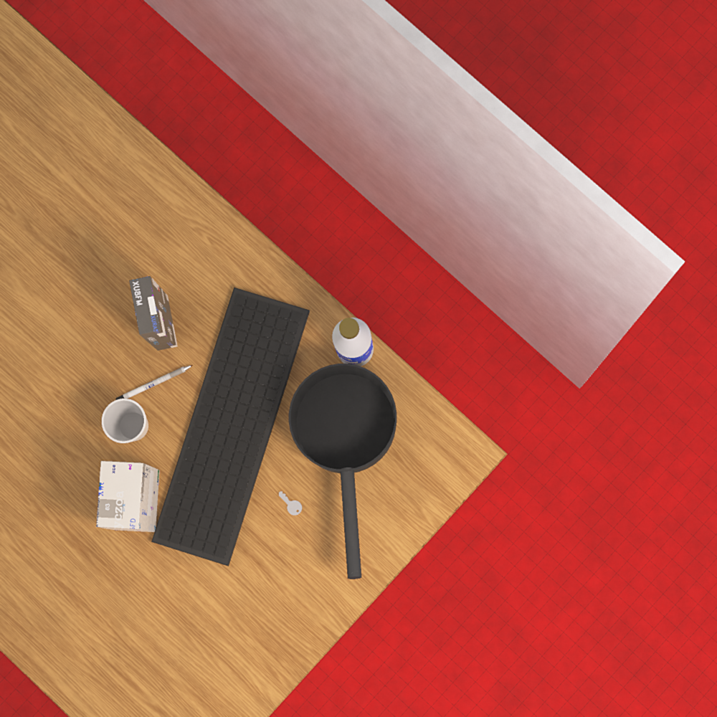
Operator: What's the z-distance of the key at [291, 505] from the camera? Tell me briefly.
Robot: In this image, the depth of the key at [291, 505] is roughly 2.68 metres.
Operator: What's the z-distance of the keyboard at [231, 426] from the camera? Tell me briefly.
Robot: In this image, the depth of the keyboard at [231, 426] is roughly 2.68 metres.
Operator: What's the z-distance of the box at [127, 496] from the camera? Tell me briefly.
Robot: In this image, the depth of the box at [127, 496] is roughly 2.53 metres.
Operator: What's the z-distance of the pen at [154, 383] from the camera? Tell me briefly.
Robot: In this image, the depth of the pen at [154, 383] is roughly 2.70 metres.
